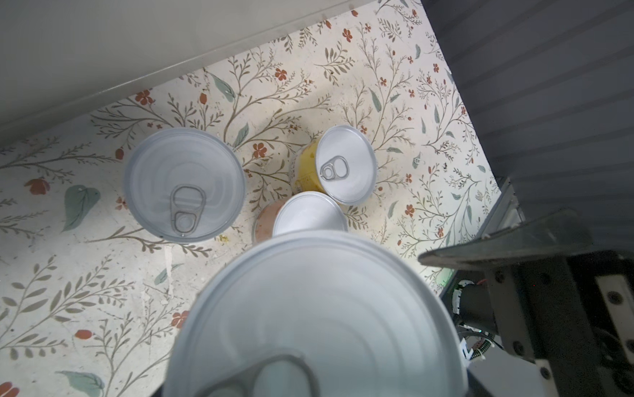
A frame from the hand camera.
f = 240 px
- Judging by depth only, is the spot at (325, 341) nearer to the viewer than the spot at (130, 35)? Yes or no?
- Yes
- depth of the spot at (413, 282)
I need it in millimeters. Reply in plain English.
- 65 millimeters, roughly.
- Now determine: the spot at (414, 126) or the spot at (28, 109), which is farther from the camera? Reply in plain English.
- I think the spot at (414, 126).
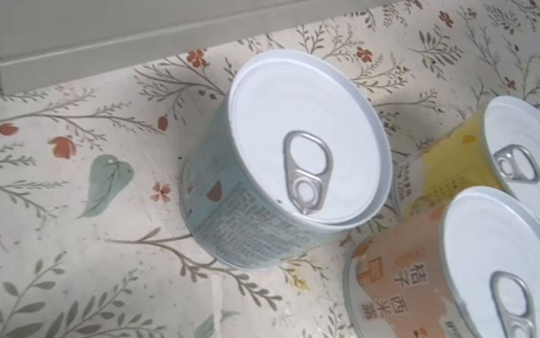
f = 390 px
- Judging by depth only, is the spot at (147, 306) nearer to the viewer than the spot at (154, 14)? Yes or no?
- Yes
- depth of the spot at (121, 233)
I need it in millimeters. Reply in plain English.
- 165 millimeters, roughly.
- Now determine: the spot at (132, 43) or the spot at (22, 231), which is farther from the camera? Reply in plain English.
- I think the spot at (132, 43).
